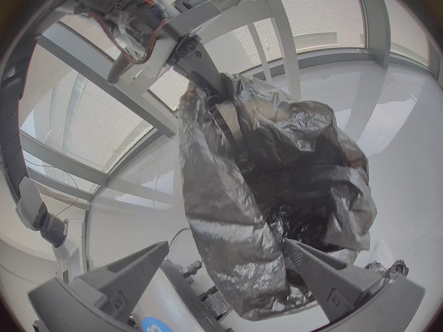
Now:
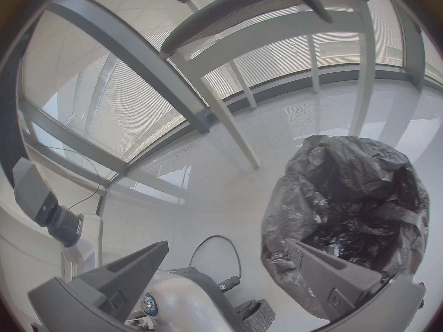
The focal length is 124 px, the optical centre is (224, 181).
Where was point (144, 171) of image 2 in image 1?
[123, 179]
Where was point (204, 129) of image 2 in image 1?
[171, 133]
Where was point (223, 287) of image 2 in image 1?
[184, 271]
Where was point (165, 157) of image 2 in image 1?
[140, 163]
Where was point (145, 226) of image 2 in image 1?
[128, 231]
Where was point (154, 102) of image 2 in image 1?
[123, 113]
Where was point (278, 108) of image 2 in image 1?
hidden
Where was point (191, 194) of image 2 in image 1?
[163, 194]
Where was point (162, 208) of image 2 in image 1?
[141, 211]
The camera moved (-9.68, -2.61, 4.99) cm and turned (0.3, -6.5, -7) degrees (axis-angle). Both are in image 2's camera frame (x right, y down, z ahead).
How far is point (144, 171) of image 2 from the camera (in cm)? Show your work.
Match in image 1: (123, 179)
Lens distortion: too large to triangulate
Depth by eye ≈ 106.5 cm
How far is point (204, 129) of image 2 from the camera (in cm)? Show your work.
Match in image 1: (171, 133)
Lens distortion: too large to triangulate
Depth by eye ≈ 72.3 cm
